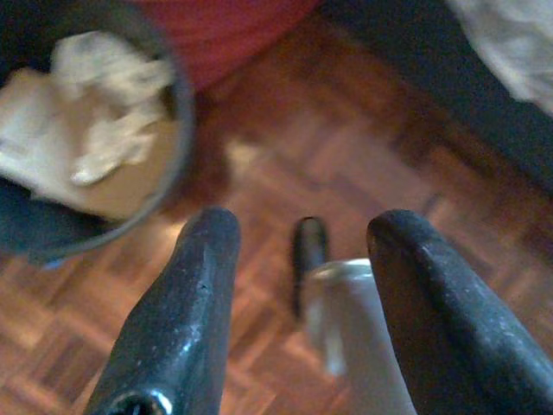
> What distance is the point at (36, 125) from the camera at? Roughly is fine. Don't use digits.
Eighteen inches
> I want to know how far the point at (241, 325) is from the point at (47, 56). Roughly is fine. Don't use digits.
Twenty inches
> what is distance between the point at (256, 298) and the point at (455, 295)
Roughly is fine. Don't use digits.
Twenty-four inches
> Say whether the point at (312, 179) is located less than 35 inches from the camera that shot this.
Yes
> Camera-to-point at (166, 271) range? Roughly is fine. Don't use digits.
Three inches
